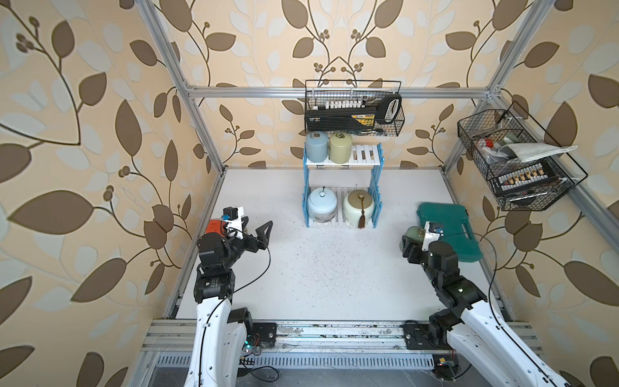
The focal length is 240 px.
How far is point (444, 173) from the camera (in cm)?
124.5
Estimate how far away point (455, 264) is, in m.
0.597
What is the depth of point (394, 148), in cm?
116.2
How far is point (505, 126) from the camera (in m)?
0.832
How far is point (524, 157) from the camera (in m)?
0.634
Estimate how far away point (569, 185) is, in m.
0.617
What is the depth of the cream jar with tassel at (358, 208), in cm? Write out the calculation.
Endpoints: (358, 189), (358, 228)
True size ~ 16.1 cm
Size in pixels = 228 - 189 = 39 px
Depth = focal length * true size / size in pixels = 240 * 16.1 / 39 = 99.1 cm
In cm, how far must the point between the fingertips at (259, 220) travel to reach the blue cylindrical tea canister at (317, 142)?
32.4
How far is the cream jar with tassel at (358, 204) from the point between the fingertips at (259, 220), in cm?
38.9
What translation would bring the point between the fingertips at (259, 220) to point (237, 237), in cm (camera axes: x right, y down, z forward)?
-3.8, 3.7, -9.7
